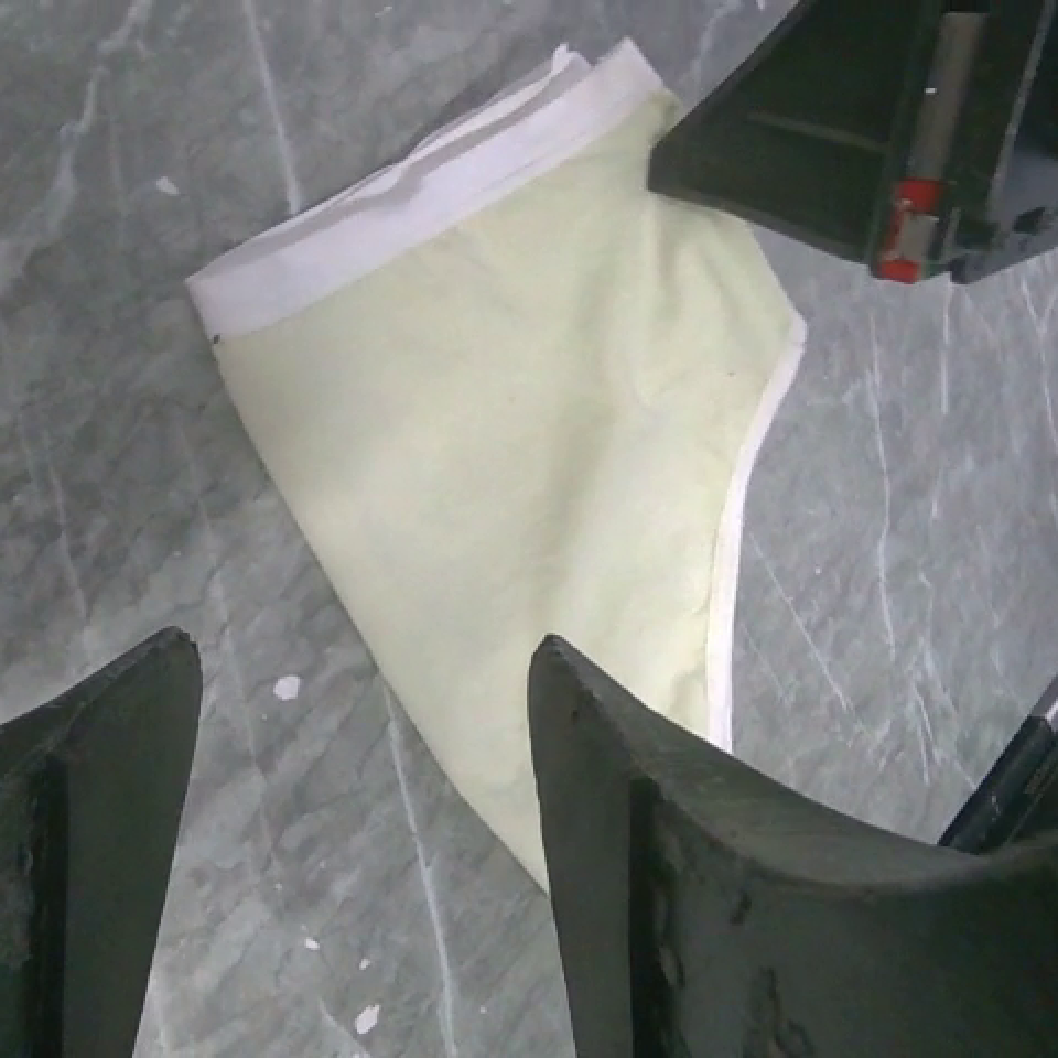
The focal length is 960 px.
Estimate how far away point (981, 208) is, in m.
0.179
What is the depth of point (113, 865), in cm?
10.5
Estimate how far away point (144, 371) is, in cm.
23.4
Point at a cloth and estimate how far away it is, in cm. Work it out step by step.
Position in the image: (508, 336)
Opposite edges: (400, 164), (730, 737)
Span in pixels = √((730 − 400)² + (737 − 164)²) = 661 px
Physical span ≈ 21.2 cm
Depth = focal length × physical span ÷ span in pixels = 960 × 21.2 ÷ 661 = 30.8 cm
